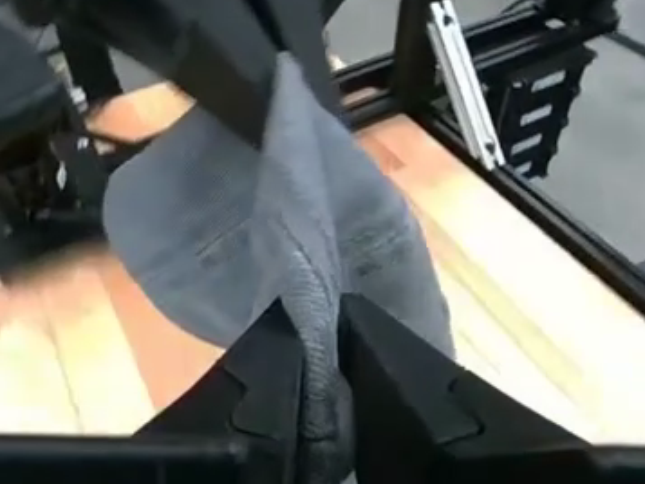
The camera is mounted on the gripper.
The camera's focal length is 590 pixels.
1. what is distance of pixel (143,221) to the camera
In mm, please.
134 mm
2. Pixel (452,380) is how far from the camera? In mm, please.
73 mm
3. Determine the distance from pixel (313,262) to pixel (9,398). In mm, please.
366 mm
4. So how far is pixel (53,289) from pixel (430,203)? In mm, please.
317 mm
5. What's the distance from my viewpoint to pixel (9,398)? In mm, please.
377 mm
